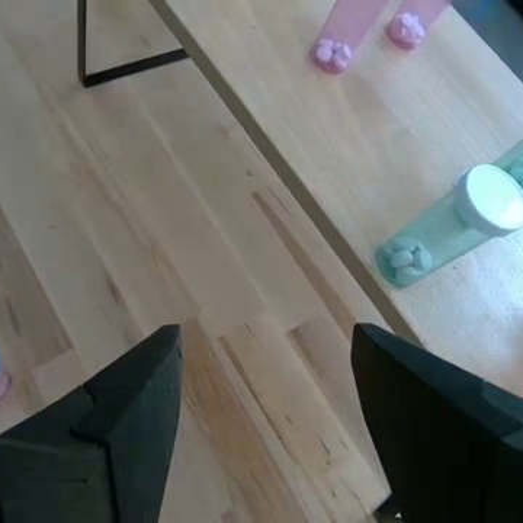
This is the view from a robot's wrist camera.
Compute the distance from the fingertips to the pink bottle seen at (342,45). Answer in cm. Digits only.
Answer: 21.6
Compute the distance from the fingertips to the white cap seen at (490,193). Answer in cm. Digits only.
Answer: 10.4
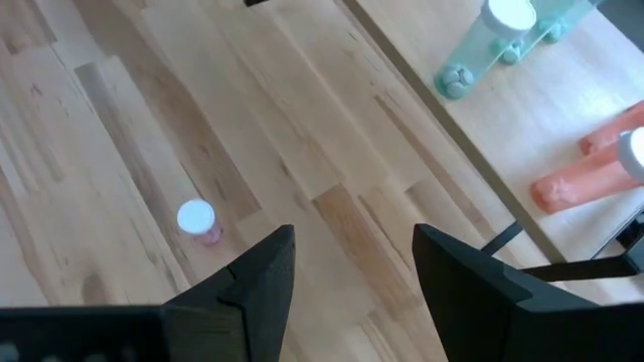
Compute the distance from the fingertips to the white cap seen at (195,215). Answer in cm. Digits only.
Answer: 17.4
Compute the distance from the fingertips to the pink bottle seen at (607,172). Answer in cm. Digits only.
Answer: 13.5
